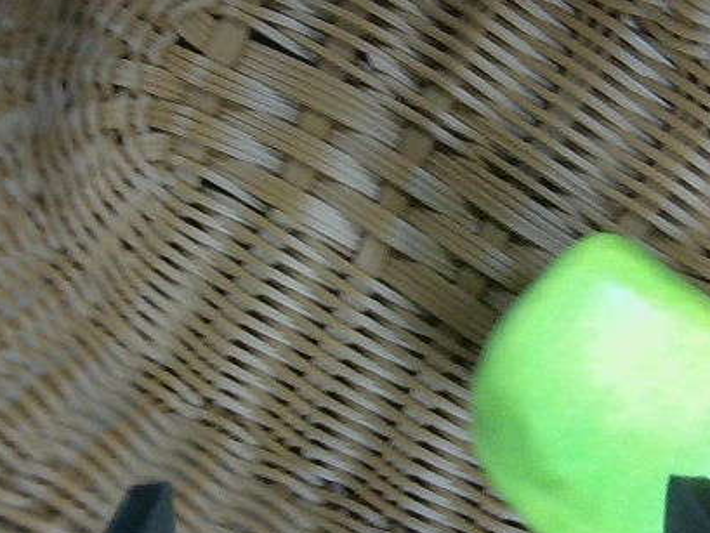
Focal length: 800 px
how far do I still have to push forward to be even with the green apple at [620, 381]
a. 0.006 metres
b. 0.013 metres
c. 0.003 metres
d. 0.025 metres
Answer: d
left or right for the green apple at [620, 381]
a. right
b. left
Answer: a
